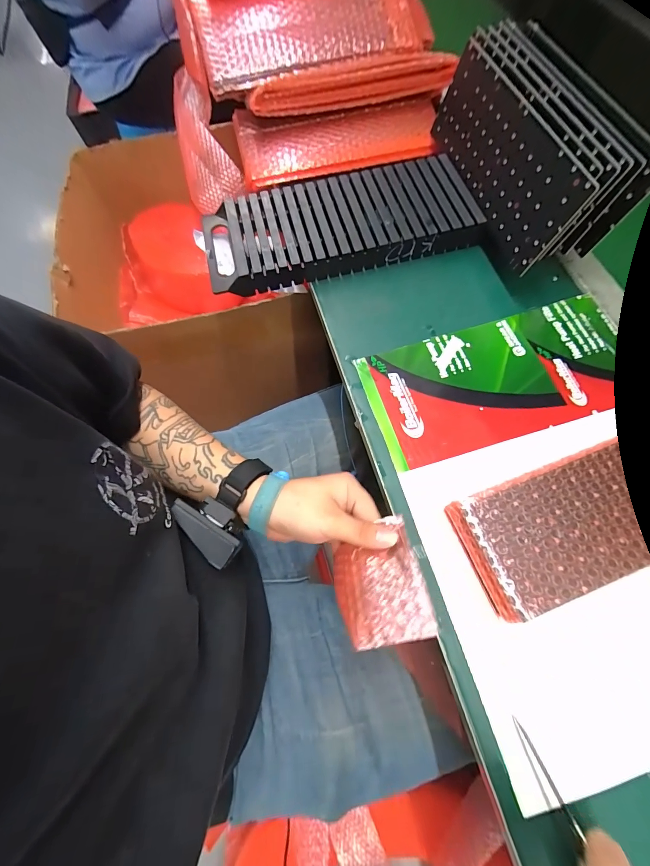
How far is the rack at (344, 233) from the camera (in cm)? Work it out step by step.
Edge pixels: (206, 254), (472, 195)
True size ≈ 34.9 cm
Size in pixels = √((472 - 206)² + (254 - 195)²) = 272 px
Focal length ≈ 330 px
Depth = focal length × true size / size in pixels = 330 × 34.9 / 272 = 42.3 cm
